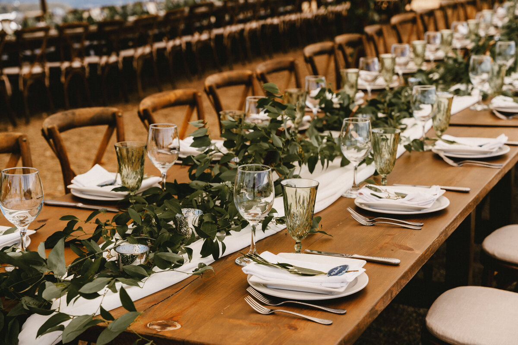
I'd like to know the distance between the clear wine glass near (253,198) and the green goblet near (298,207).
about 0.3ft
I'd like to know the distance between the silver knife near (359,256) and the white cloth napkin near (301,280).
about 0.7ft
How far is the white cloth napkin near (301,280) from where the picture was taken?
about 5.3ft
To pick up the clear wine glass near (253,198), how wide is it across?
about 0.3ft
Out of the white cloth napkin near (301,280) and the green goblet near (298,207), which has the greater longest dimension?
the white cloth napkin
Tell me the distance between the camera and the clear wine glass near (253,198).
about 5.7ft
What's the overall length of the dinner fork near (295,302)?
about 0.6ft
